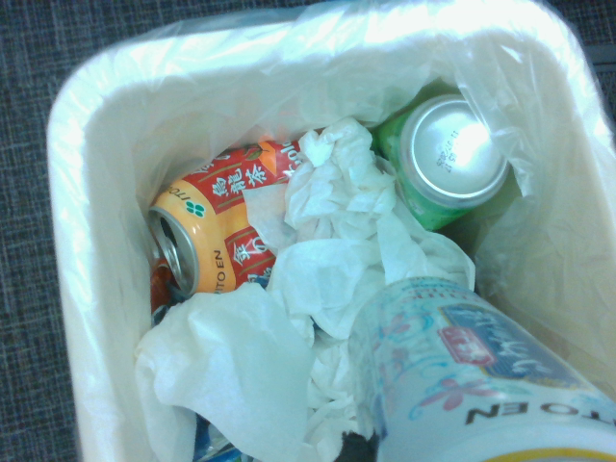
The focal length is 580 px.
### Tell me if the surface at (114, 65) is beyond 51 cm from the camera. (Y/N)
N

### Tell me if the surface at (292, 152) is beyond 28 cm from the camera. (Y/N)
Y

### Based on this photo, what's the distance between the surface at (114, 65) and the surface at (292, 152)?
134 mm

